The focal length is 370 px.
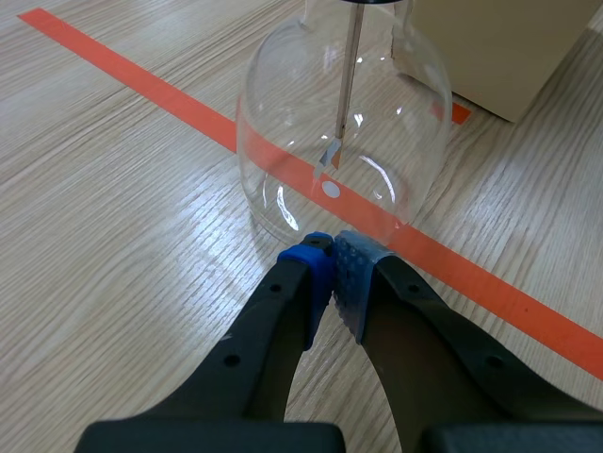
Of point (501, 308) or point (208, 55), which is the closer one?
point (501, 308)

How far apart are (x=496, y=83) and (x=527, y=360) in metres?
0.174

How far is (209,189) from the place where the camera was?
0.209 metres

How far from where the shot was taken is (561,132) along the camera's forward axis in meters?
0.250

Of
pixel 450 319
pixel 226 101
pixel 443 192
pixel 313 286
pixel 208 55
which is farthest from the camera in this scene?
pixel 208 55

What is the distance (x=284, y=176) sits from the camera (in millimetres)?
207

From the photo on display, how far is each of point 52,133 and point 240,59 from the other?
0.449 ft

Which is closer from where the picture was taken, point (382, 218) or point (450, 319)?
point (450, 319)

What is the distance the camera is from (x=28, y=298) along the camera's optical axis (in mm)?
170

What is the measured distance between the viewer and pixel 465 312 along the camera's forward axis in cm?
17.6

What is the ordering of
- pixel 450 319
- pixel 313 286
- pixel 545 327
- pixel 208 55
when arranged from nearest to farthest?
1. pixel 450 319
2. pixel 313 286
3. pixel 545 327
4. pixel 208 55

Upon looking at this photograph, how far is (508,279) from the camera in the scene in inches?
7.36

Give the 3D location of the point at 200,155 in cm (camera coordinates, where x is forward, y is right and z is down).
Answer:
(22.2, -6.3, -4.7)

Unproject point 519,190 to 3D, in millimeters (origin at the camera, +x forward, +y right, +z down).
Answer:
(220, 129, -26)

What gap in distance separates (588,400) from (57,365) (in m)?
0.226

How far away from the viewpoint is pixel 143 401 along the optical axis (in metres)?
0.149

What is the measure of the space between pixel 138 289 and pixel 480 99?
9.65 inches

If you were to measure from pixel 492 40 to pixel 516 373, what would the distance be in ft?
0.735

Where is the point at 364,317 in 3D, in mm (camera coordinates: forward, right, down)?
(126, 20, 28)

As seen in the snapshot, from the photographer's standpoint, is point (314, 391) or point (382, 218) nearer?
point (314, 391)

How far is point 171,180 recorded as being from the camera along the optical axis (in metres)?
0.211

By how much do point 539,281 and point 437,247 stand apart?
53mm

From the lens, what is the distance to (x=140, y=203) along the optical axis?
201 millimetres
